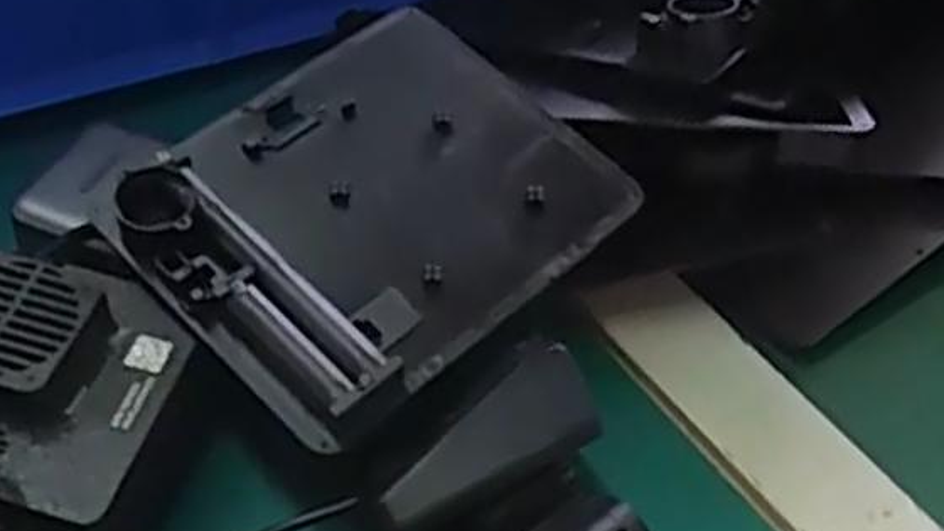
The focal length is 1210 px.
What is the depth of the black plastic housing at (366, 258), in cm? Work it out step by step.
Endpoints: (199, 339), (510, 80)
Real span ≈ 12.1 cm
Apparent span = sqrt((510 - 199)^2 + (339 - 80)^2) = 405 px
Distance = focal length * real span / apparent span = 1210 * 12.1 / 405 = 36.2 cm
